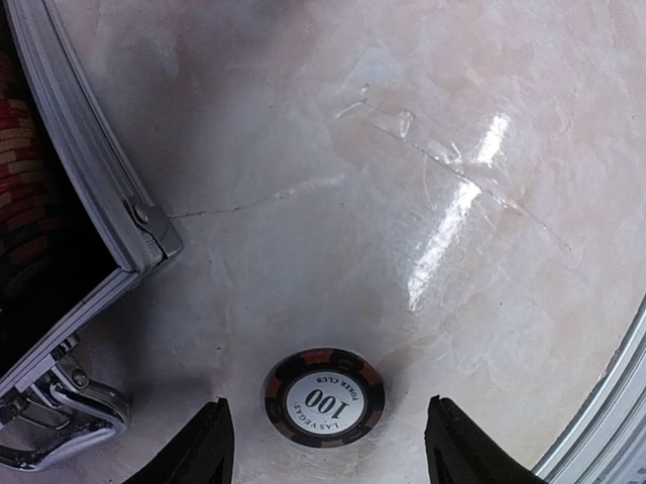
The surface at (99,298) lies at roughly 71mm from the camera.
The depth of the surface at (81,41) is 91mm.
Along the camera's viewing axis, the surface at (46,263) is 67mm out.
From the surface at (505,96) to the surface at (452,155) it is 29mm.
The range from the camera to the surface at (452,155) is 101mm.
